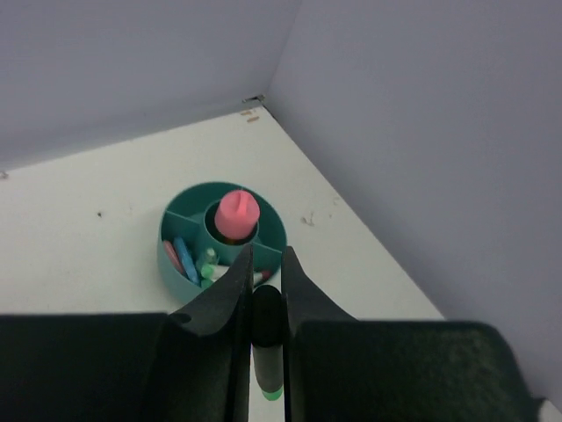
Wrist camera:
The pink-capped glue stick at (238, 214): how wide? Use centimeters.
4.6
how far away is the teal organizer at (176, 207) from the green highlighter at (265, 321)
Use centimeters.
32.5
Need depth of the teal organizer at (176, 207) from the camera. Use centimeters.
40.6
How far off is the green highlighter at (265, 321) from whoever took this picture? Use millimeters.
108
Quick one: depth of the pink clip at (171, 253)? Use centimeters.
38.3
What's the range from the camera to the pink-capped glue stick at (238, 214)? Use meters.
0.341
